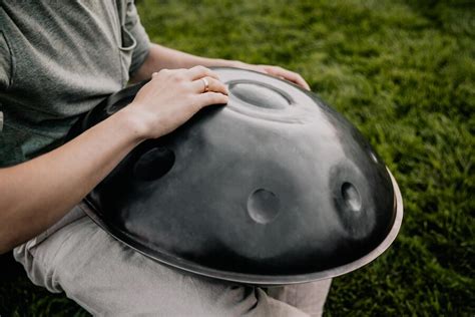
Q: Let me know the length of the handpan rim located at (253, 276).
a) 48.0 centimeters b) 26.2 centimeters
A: a
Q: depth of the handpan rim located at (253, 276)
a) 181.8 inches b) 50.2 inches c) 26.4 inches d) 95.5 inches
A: b
